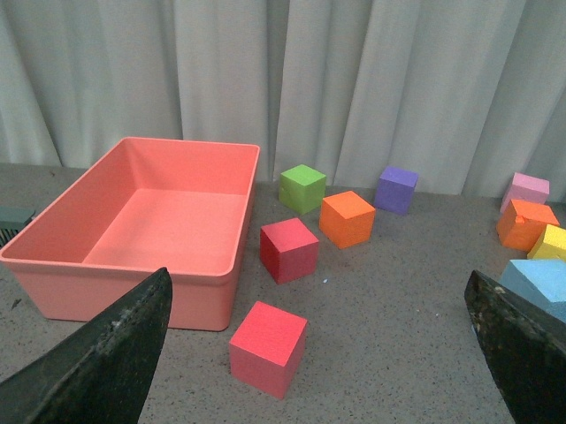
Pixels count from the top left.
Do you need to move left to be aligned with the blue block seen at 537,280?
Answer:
no
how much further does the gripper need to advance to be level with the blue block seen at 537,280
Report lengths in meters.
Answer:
0.197 meters
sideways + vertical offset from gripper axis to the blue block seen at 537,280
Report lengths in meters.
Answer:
0.250 meters to the right, 0.163 meters down
